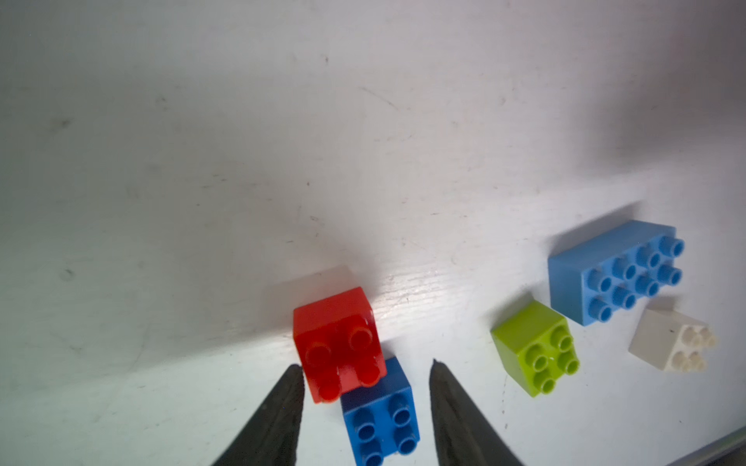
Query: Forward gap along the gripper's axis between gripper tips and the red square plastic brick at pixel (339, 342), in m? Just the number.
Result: 0.009
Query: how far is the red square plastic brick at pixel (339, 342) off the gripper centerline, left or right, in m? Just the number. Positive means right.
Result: -0.012
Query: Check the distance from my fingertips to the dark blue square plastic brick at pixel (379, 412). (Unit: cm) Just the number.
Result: 2.9
